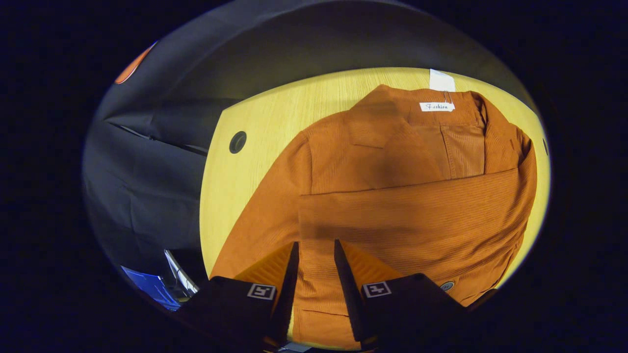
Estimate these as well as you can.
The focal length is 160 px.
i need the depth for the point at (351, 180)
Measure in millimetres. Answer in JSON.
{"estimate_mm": 195}
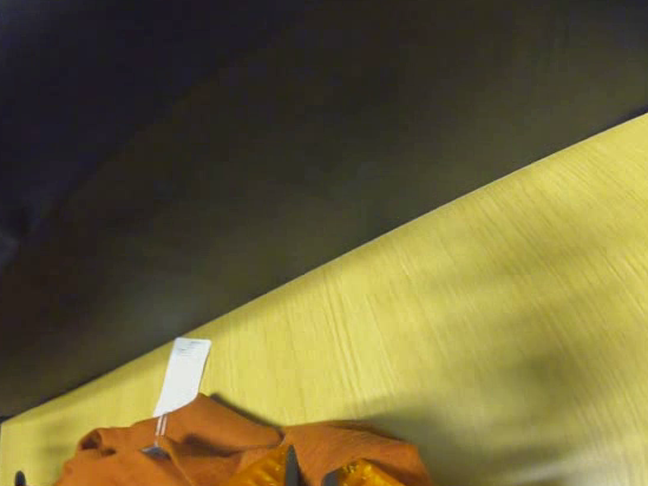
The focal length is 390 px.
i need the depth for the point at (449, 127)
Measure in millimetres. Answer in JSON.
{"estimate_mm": 208}
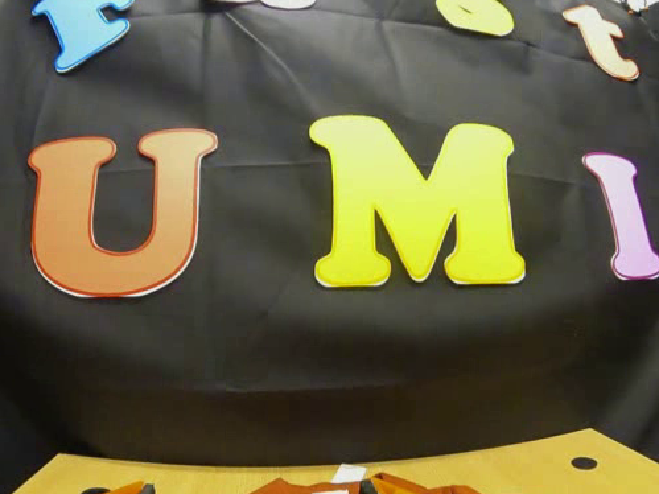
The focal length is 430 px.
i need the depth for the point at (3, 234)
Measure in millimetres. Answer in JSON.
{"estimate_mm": 539}
